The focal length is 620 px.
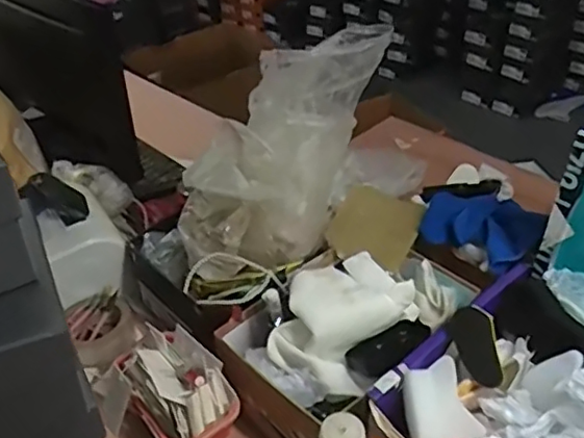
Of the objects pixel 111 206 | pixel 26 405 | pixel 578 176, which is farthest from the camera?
pixel 111 206

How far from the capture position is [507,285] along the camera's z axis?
0.751 m

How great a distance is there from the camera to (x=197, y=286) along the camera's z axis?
0.848m

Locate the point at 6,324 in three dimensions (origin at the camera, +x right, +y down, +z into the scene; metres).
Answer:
(-0.178, 0.066, 0.389)

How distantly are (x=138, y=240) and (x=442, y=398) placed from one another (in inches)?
18.89

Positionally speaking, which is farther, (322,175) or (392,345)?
(322,175)

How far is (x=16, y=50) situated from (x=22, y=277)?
756 millimetres

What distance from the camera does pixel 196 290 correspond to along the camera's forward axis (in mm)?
851

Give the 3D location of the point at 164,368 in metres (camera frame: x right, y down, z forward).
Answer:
(-0.149, 0.175, 0.729)

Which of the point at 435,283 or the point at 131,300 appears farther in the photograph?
the point at 131,300

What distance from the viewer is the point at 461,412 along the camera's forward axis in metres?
0.633

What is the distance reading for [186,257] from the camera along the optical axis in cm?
89.1

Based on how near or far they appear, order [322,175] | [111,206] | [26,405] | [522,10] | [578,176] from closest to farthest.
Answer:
[26,405], [578,176], [322,175], [111,206], [522,10]

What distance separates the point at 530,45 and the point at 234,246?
7.533 feet

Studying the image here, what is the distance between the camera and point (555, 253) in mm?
735

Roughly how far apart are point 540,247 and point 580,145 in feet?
0.457

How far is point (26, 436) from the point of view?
0.433m

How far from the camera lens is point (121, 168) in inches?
43.61

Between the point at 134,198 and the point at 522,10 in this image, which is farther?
the point at 522,10

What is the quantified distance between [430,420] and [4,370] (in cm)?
40.4

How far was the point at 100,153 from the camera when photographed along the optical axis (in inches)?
42.77

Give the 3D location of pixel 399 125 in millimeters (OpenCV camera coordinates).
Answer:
(230, -201, 1339)

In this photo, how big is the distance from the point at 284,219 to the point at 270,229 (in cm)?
2.3
